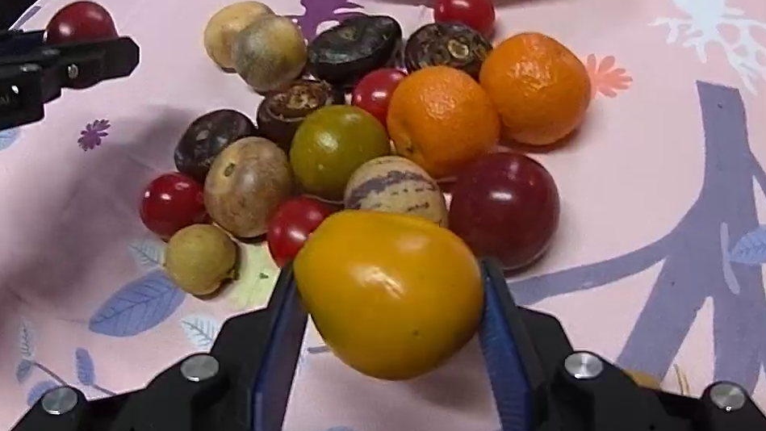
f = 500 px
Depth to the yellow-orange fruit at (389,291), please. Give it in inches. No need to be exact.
4 inches
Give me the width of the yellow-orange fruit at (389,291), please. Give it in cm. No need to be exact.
4 centimetres
